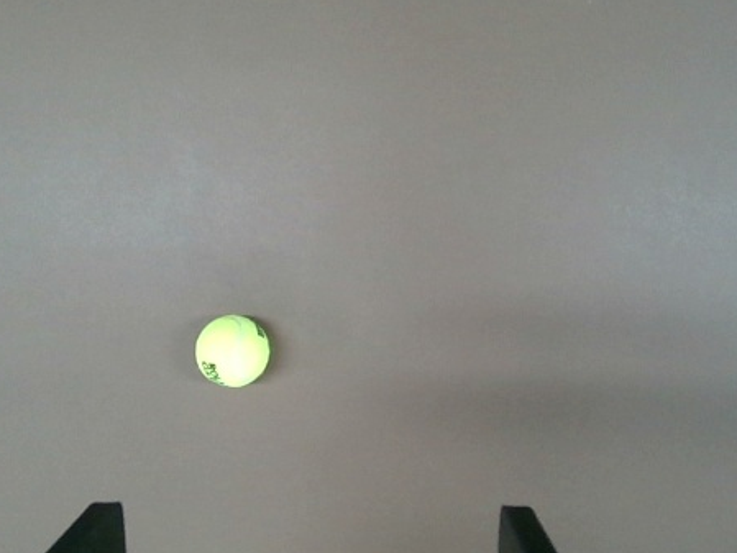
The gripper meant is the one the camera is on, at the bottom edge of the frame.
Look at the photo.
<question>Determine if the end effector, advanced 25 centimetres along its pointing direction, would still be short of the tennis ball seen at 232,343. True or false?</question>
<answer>True</answer>
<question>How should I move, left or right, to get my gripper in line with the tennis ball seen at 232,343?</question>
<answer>Left</answer>
